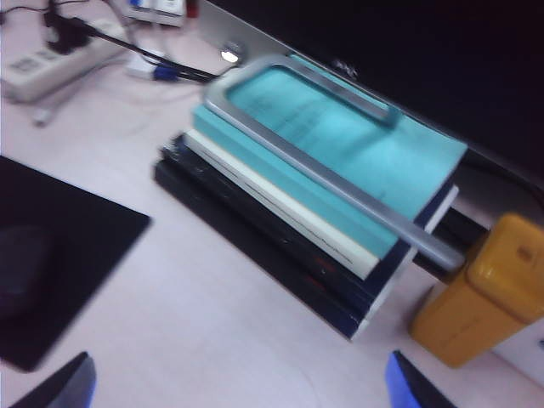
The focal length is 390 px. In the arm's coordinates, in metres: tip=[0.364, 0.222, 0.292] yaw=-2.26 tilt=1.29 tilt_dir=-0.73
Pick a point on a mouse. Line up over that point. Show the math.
Mouse: at (20, 273)
Going straight down, the gripper lands: below the picture
Error right in the picture ≈ -0.187 m
Error up in the picture ≈ 0.142 m
Picture right, in the arm's axes = (cos(yaw), sin(yaw)) = (cos(-2.26), sin(-2.26)) = (-0.636, -0.772)
Picture up, in the arm's axes = (-sin(yaw), cos(yaw)) = (0.772, -0.636)
Move = error right × picture right + error up × picture up = -0.187 × (-0.636, -0.772) + 0.142 × (0.772, -0.636) = (0.229, 0.054) m
New position = tip + move = (0.364, 0.222) + (0.229, 0.054) = (0.593, 0.276) m
Distance to move = √(0.229² + 0.054²) = 0.235 m
Already lined up (within 0.02 m)? 0.235 ≥ 0.02, so no
